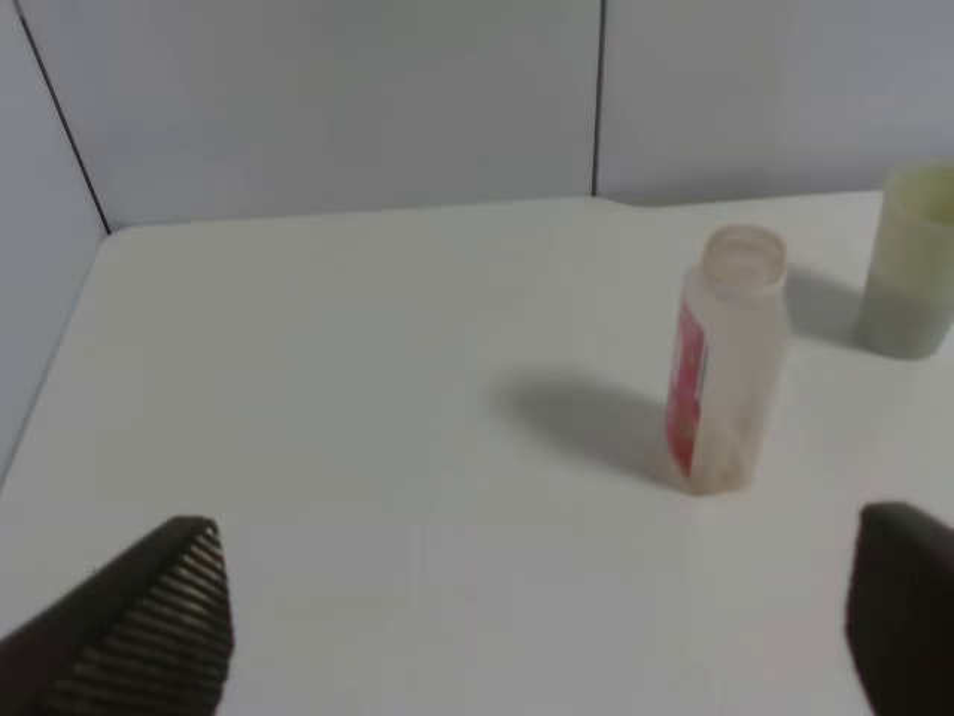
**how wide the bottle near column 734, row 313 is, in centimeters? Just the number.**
5.2

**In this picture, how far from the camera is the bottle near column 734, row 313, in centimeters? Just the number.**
42.7

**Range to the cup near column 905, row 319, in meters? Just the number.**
0.566

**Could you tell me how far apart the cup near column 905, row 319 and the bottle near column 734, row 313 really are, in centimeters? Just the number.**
20.0

